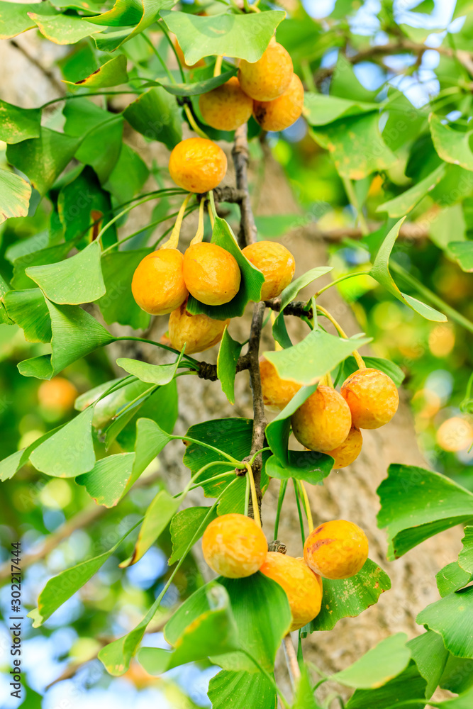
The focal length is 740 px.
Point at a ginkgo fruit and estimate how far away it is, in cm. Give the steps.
Pixel: (295, 585)
Endpoints: (275, 551), (313, 617)
Apparent size = √((313 − 275)² + (617 − 551)²) = 76 px
Actual size ≈ 2.6 cm
Depth = focal length × actual size ÷ apparent size = 740 × 2.6 ÷ 76 = 25.3 cm
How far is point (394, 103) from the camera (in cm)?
44.6
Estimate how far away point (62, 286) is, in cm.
29.6
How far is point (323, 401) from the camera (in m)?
0.266
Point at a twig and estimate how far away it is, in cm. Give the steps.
Pixel: (257, 313)
Endpoints: (240, 126), (260, 515)
Apparent size = √((260 − 240)² + (515 − 126)²) = 390 px
Actual size ≈ 16.6 cm
Depth = focal length × actual size ÷ apparent size = 740 × 16.6 ÷ 390 = 31.5 cm
